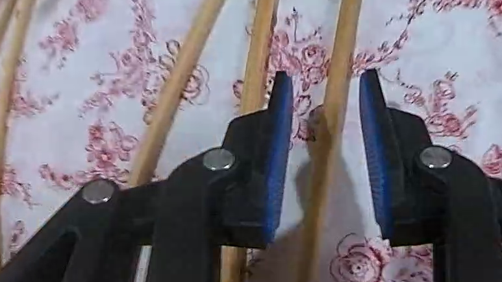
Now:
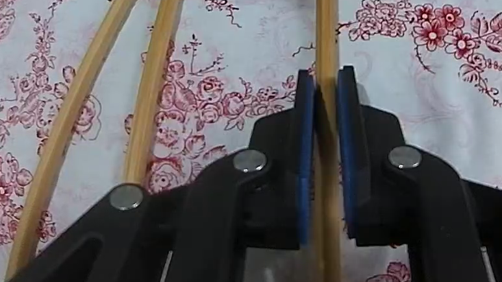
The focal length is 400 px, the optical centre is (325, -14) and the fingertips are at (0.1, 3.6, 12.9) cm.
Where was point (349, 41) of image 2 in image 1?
[434, 12]
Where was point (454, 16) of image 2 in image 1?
out of view
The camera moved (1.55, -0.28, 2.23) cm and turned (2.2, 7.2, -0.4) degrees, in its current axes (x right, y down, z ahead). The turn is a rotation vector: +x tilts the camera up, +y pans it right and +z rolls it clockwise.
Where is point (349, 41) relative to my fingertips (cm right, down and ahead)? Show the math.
Same point in image 1: (434, 12)
Lens distortion: small
Corrected for the turn = (434, 12) rotated by (-2.2, -7.2, 0.4) degrees = (382, 27)
Shift in x = 382 - 349 = 33 px
Pixels from centre = 382 - 325 = 57 px
Depth = (focal length * move right - pixels from centre * move ahead) / shift = (400 * 1.55 - 57 * 2.23) / 33 = (620 - 127.11) / 33 = 492.89 / 33 = 14.9 cm
Right of the camera = (x - centre x) * depth / focal length = (349 - 325) * 14.9 / 400 = 0.9 cm
Down from the camera = (y - centre y) * depth / focal length = (41 - (-14)) * 14.9 / 400 = 2.0 cm
Offset = (right, down, depth) - fingertips = (0.9, 2.0, 14.9) - (0.1, 3.6, 12.9) = (0.8, -1.6, 2.0) cm
Between the fingers? no
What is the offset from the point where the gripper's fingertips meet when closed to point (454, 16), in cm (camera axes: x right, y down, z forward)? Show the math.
Same point in image 1: out of view, so can't triangulate
Depth ≈ 14.4 cm
Right of the camera ≈ 4.8 cm
Down from the camera ≈ 1.1 cm
Offset = (right, down, depth) - fingertips = (4.8, 1.1, 14.4) - (0.1, 3.6, 12.9) = (4.7, -2.5, 1.5) cm
Between the fingers? no
